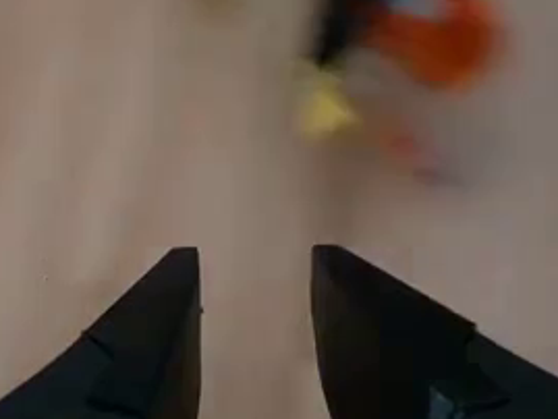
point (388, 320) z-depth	8 cm
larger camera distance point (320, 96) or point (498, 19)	point (498, 19)
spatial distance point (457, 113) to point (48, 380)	30 cm
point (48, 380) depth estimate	6 cm
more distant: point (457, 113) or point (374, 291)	point (457, 113)
